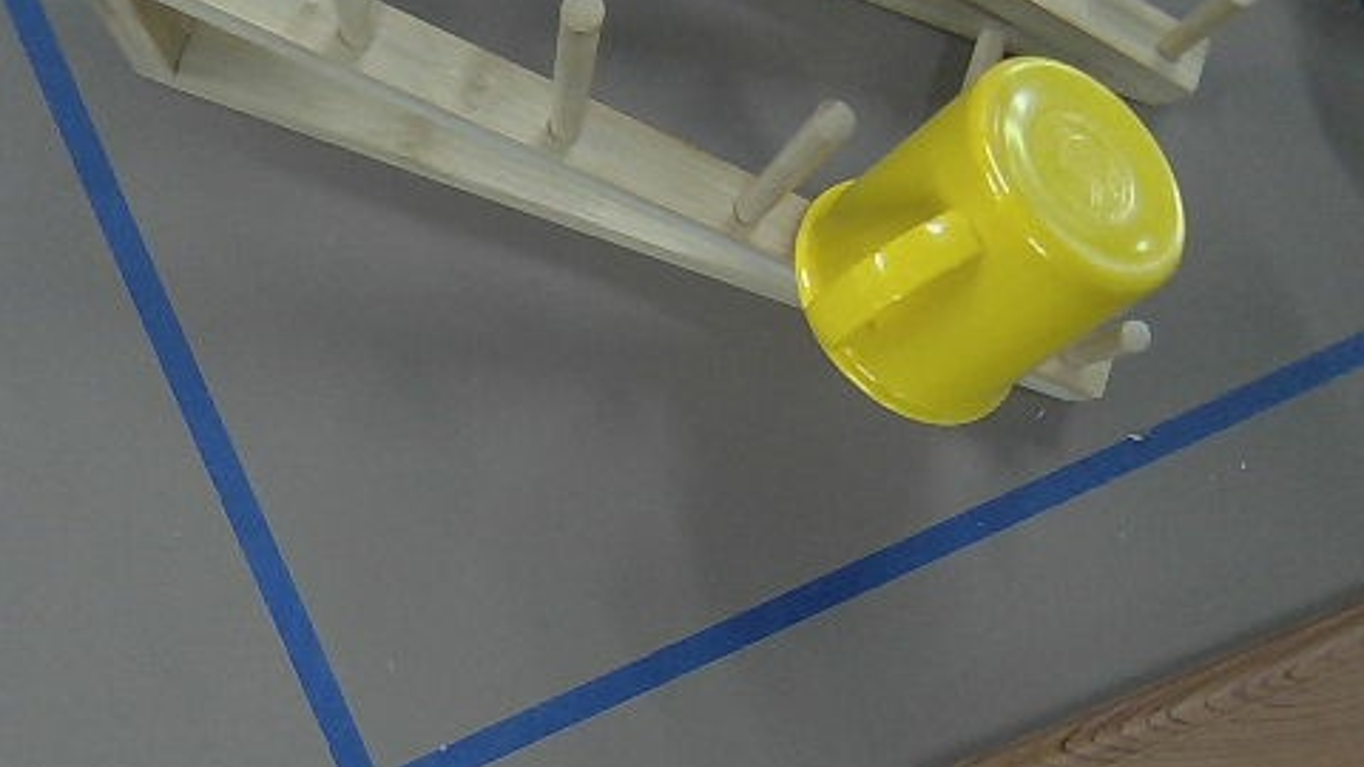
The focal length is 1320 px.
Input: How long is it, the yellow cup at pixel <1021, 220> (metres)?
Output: Best guess, 0.093 m.
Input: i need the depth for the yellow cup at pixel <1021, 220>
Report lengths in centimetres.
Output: It's roughly 29.9 cm from the lens.
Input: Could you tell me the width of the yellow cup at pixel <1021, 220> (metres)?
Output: It measures about 0.064 m.
